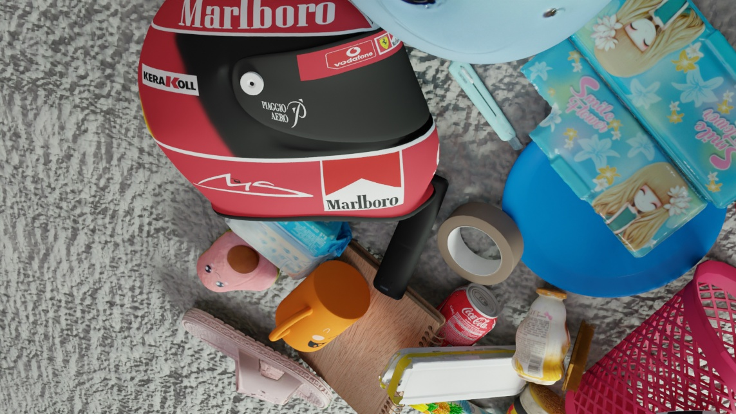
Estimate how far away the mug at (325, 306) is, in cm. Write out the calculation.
Edges: (271, 341), (351, 265)
Real size parallel to the image plane ≈ 13.0 cm
Size in the image = sqrt((351 - 271)^2 + (341 - 265)^2) = 110 px
Focal length ≈ 590 px
Depth = focal length * real size / size in the image = 590 * 13.0 / 110 = 69.7 cm
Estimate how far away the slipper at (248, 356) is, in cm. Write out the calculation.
Edges: (181, 323), (329, 405)
Real size parallel to the image plane ≈ 23.5 cm
Size in the image = sqrt((329 - 181)^2 + (405 - 323)^2) = 169 px
Depth = focal length * real size / size in the image = 590 * 23.5 / 169 = 82.0 cm
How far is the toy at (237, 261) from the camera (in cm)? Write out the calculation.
Edges: (213, 242), (269, 288)
Real size parallel to the image plane ≈ 9.3 cm
Size in the image = sqrt((269 - 213)^2 + (288 - 242)^2) = 72 px
Depth = focal length * real size / size in the image = 590 * 9.3 / 72 = 76.2 cm
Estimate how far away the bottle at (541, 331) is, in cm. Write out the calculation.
Edges: (550, 289), (537, 384)
Real size parallel to the image plane ≈ 11.3 cm
Size in the image = sqrt((550 - 537)^2 + (384 - 289)^2) = 96 px
Depth = focal length * real size / size in the image = 590 * 11.3 / 96 = 69.4 cm
